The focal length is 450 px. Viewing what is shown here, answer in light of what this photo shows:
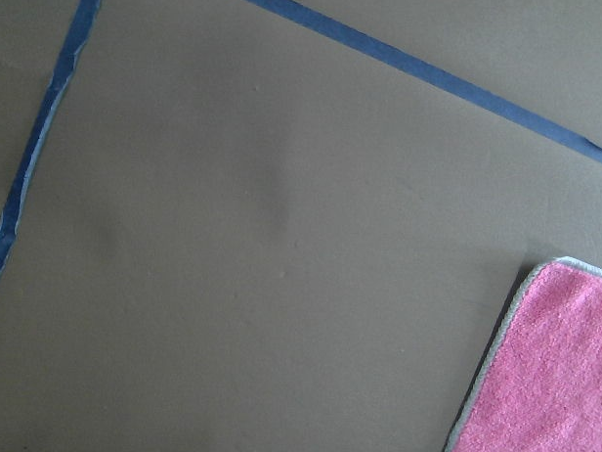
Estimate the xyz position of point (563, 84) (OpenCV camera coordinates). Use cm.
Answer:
(16.1, -8.7, 27.7)

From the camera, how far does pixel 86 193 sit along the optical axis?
0.774ft

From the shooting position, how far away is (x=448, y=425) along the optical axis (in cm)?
28.1

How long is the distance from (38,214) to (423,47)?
0.23m

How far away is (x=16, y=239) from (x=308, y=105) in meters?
0.17

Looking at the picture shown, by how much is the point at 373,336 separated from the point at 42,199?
195 millimetres

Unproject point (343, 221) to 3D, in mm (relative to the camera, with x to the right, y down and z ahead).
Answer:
(24, -3, 260)

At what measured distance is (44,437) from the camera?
0.24m

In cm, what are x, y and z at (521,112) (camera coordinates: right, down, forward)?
(13.3, -6.9, 27.4)

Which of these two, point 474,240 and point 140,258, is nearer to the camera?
point 140,258

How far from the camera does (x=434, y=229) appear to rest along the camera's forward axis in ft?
0.89

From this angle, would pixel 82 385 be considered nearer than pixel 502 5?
Yes

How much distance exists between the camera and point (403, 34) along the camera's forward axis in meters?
0.26

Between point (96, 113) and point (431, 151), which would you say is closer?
point (96, 113)

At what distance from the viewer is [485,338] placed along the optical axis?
0.923ft

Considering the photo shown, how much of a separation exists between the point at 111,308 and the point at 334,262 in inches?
4.87

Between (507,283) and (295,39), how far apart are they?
192 millimetres

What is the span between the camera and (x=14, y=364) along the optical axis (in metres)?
0.24

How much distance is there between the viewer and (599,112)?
0.929 feet

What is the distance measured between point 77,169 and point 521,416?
0.30 meters

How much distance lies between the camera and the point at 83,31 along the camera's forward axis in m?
0.23
